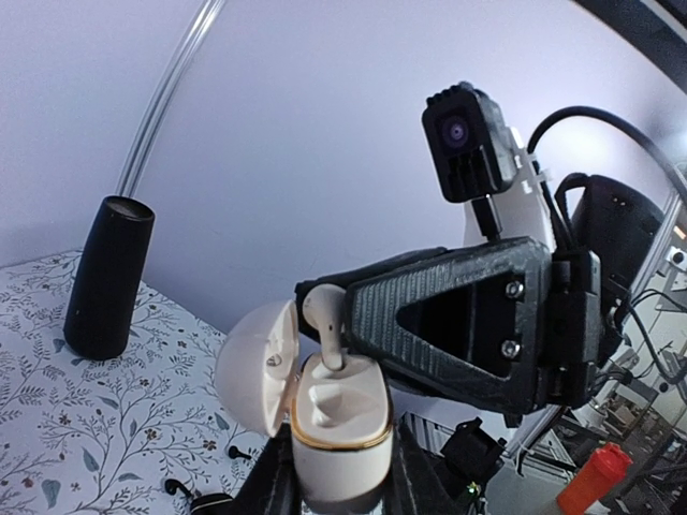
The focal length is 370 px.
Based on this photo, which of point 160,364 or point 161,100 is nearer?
point 160,364

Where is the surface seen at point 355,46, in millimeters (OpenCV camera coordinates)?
(28, -372, 590)

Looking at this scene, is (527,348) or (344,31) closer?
(527,348)

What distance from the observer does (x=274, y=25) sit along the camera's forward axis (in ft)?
1.97

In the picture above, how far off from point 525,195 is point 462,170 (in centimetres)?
3.4

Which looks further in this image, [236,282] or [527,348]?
[236,282]

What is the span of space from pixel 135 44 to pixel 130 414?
1.903 feet

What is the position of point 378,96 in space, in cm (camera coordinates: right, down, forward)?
(6.7, -27.5, 60.2)

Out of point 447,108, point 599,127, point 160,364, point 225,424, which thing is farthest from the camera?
point 599,127

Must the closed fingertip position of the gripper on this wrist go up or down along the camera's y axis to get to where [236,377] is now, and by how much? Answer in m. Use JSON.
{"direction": "up", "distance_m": 0.026}

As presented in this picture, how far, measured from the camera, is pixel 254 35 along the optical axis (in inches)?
23.94

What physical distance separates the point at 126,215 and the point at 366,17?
0.53 metres

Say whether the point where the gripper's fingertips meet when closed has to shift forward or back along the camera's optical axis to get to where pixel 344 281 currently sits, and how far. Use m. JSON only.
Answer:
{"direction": "forward", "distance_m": 0.018}

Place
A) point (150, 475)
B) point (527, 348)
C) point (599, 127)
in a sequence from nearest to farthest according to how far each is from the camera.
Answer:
1. point (527, 348)
2. point (150, 475)
3. point (599, 127)

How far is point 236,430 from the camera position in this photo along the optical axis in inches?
17.38

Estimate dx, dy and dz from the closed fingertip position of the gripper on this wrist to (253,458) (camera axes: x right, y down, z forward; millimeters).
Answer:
(-111, 211, 314)

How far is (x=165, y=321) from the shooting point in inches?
23.07

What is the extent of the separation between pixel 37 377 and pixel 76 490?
0.16 m

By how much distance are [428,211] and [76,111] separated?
62.4cm

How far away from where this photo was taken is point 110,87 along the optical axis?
19.59 inches

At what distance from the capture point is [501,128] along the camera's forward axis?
0.485ft

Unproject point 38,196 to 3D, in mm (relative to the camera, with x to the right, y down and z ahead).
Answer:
(-494, -91, 453)

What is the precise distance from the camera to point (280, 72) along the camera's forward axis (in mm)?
615

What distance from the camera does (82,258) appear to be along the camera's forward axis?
15.03 inches

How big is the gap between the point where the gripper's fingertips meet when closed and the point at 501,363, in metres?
0.06

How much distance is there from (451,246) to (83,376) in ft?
2.00

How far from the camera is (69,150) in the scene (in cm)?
48.0
